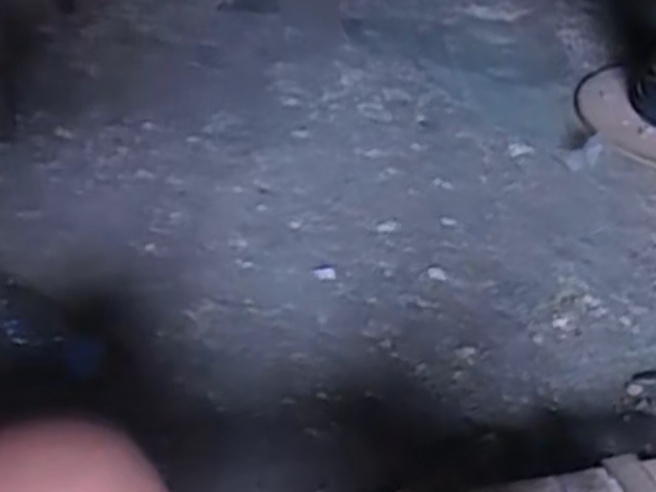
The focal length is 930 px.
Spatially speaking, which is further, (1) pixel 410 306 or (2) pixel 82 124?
(2) pixel 82 124

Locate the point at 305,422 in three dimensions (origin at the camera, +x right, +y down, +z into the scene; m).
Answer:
(-0.018, 0.141, 0.744)

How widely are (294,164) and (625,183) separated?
373 millimetres

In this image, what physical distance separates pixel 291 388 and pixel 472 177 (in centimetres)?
38.1

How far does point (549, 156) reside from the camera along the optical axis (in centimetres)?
108.7

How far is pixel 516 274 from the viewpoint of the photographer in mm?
908

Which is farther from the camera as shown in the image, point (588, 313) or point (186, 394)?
point (588, 313)

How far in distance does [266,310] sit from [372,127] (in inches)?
14.47

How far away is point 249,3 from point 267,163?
52.5 cm

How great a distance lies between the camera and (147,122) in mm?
1086

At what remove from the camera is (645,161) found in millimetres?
1095

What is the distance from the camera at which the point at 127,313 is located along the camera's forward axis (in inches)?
32.27

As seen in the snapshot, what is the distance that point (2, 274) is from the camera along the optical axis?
84.6 cm

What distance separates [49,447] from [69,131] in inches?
28.55

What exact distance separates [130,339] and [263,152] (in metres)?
0.331

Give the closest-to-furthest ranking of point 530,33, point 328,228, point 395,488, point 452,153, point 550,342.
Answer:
1. point 395,488
2. point 550,342
3. point 328,228
4. point 452,153
5. point 530,33

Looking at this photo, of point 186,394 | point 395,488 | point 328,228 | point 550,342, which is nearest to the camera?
point 395,488

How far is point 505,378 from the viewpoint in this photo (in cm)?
78.1

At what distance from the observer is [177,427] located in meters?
0.725

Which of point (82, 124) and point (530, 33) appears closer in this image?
point (82, 124)

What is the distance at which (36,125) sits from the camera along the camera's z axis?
106.7 centimetres

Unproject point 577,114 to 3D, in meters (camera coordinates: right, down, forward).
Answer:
(0.311, -0.164, 1.146)

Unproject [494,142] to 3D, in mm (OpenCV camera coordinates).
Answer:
(201, -124, 1110)
